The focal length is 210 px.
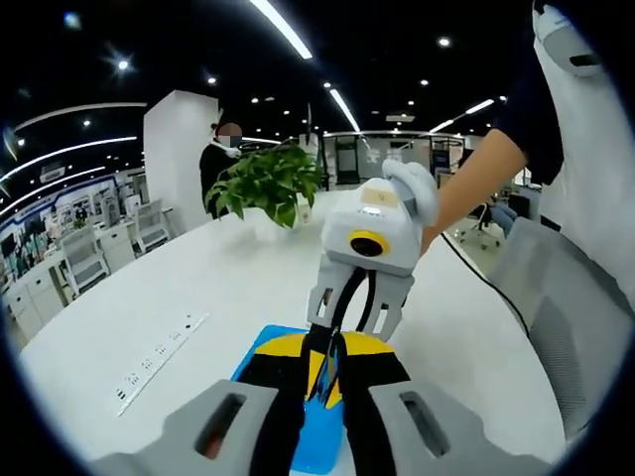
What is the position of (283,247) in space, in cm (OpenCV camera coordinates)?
(-12.0, 2.5, 64.8)

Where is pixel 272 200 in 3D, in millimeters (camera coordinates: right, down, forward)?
(-144, -113, 595)

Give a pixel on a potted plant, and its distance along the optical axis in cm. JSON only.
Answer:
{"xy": [267, 182], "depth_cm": 58.2}

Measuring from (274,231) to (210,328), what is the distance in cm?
54.3

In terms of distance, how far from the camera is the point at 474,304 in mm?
296

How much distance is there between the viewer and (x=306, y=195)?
669mm

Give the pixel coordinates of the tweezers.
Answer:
(333, 363)

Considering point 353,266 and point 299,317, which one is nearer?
point 353,266

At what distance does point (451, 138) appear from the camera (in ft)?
15.40

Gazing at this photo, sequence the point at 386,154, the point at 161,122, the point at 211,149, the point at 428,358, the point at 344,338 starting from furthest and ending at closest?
the point at 386,154 → the point at 161,122 → the point at 211,149 → the point at 428,358 → the point at 344,338

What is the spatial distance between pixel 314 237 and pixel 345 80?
3.88 m

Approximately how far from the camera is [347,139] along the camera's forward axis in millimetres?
5112

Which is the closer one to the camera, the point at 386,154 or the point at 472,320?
the point at 472,320

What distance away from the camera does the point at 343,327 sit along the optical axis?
0.31 metres

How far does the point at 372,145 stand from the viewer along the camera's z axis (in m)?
5.15

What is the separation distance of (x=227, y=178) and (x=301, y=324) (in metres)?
0.57

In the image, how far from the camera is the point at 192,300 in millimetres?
383

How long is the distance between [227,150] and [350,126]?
15.282 feet

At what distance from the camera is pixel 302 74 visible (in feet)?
9.23
